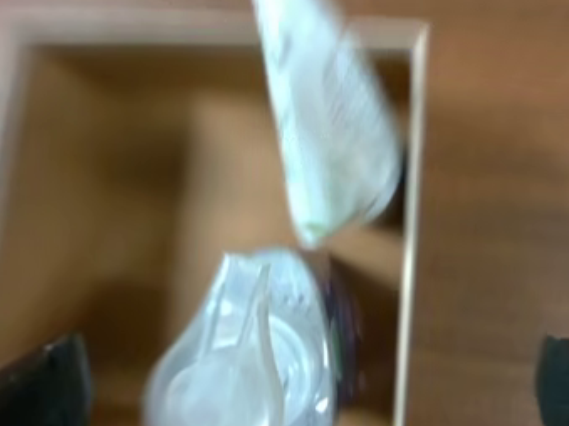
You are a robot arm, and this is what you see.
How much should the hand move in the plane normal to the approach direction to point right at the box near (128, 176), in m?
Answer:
left 0.118m, down 0.070m
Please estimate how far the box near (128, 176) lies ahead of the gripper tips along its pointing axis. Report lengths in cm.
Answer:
21.4cm
